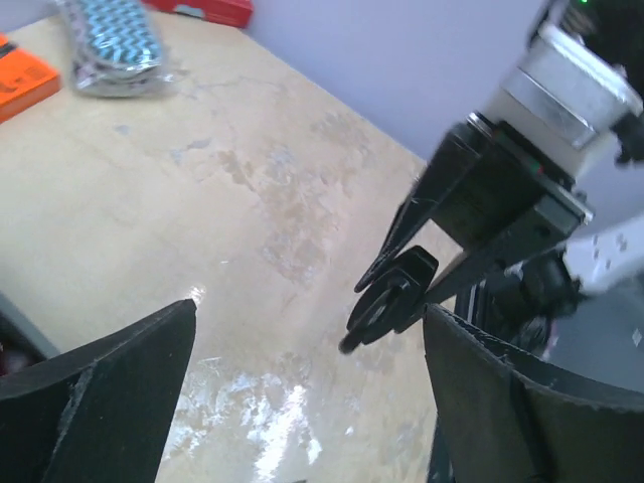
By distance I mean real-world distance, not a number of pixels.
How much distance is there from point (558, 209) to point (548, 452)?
0.506 ft

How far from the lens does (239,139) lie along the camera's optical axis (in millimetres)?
569

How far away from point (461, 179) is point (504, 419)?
166mm

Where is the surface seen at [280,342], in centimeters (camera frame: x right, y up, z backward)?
(-5.4, -11.1, -44.3)

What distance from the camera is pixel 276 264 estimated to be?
493 mm

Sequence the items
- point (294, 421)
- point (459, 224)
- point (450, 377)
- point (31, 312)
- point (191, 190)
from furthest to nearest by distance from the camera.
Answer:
point (191, 190)
point (294, 421)
point (31, 312)
point (459, 224)
point (450, 377)

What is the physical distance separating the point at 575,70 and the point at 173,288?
1.288ft

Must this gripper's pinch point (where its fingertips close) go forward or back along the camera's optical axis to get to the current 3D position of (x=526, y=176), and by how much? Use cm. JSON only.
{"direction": "forward", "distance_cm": 4.6}

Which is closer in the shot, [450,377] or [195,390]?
[450,377]

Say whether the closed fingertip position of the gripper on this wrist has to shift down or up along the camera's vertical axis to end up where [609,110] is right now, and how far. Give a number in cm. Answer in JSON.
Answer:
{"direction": "up", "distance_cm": 7.3}

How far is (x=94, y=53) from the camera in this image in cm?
46.5

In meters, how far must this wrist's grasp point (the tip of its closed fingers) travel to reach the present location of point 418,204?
0.112

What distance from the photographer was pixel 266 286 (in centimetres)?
47.1

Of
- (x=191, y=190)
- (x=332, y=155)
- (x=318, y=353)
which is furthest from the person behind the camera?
(x=332, y=155)

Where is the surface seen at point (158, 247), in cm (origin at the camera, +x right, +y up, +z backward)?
(-18.8, -0.3, -43.3)

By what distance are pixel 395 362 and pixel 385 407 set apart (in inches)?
2.34

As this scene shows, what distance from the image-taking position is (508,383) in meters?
0.079

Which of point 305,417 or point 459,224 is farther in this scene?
point 305,417

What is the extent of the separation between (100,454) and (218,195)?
0.442 meters

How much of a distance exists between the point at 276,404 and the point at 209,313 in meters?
0.119

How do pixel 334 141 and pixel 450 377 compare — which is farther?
pixel 334 141

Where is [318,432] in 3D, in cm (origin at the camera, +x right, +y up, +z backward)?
(-1.1, -19.8, -41.3)

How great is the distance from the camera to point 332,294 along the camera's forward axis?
0.510 m

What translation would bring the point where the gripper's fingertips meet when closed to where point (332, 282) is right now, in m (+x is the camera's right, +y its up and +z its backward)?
(0.014, -0.025, -0.371)

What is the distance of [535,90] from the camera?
0.160 meters

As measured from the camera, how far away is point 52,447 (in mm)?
70

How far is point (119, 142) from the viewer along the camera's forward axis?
18.68 inches
